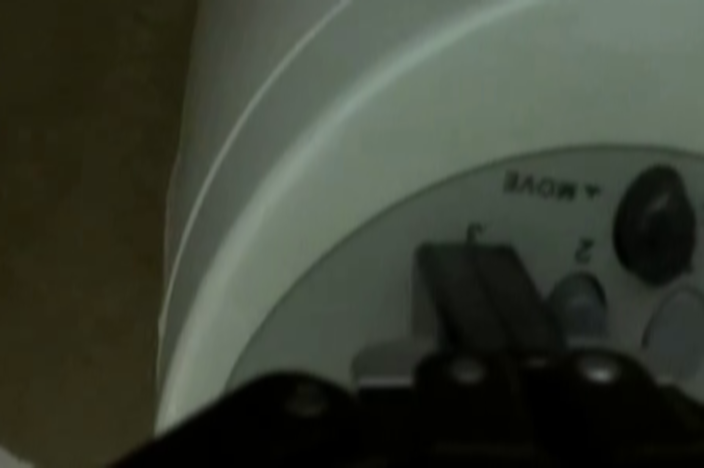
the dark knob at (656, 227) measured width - 13 millimetres
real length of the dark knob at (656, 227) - 19 millimetres
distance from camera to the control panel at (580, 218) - 176 millimetres
